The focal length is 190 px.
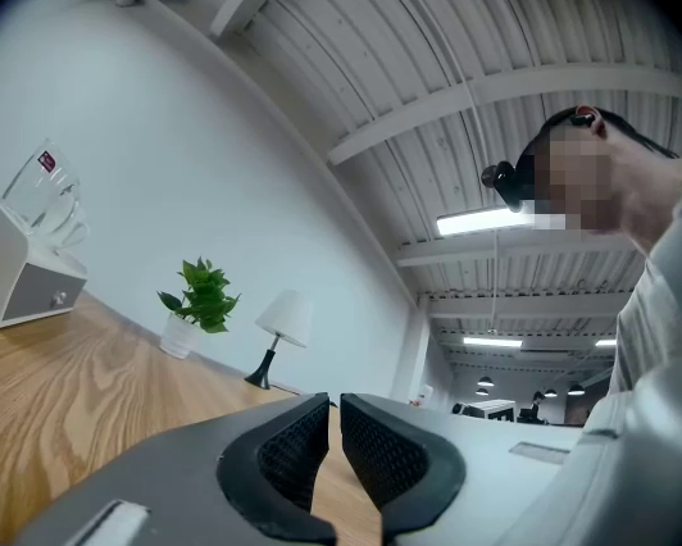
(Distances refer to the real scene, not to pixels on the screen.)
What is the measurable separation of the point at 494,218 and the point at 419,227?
117.8 centimetres

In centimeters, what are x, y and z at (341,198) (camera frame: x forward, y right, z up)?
(209.1, 1.2, 83.3)

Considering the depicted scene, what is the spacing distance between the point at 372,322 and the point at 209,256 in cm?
197.8

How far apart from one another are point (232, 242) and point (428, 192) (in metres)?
2.12

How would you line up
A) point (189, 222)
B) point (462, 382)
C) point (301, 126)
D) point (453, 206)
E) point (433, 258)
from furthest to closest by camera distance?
point (462, 382) → point (433, 258) → point (453, 206) → point (301, 126) → point (189, 222)

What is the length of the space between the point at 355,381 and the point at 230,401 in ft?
7.01

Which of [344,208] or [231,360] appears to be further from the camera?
[344,208]

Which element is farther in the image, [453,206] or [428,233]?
[428,233]

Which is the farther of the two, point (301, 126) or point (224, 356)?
point (301, 126)

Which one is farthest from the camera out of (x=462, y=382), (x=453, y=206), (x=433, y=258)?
(x=462, y=382)

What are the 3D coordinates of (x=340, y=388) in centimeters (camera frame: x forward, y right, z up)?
(190.7, 0.4, -127.3)

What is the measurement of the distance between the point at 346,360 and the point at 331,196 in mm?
1800

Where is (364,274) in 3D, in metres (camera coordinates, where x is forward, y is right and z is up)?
(2.355, 0.290, -0.022)

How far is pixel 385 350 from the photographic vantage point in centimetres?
266.1

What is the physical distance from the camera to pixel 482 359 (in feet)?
12.34

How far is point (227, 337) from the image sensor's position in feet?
3.75

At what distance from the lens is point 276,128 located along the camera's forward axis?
5.010 ft

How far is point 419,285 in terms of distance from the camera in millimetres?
3546

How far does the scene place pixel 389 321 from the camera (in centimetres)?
277.9

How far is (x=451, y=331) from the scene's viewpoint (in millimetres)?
4016

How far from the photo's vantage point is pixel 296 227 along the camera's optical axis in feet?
5.42

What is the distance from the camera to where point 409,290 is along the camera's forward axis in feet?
10.39

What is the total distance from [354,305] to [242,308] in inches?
49.76
